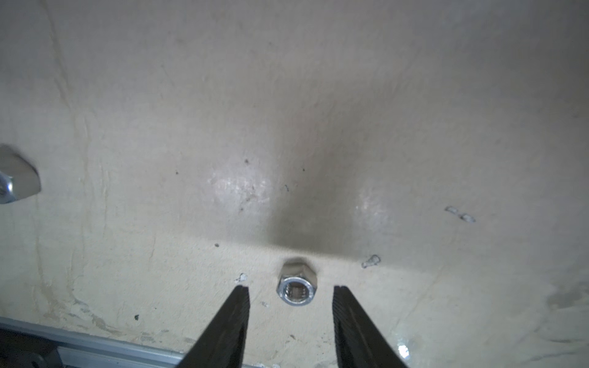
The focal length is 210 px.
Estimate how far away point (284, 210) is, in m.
0.114
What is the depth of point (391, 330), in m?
0.135
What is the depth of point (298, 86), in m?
0.092
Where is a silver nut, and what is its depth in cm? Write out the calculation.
Pixel: (297, 284)
Opposite edges: (279, 280), (316, 288)
Apparent size = √((316 − 279)² + (288 − 280)²) = 38 px
True size ≈ 2.2 cm
Distance from the camera = focal length × true size / apparent size = 210 × 2.2 / 38 = 12.2 cm
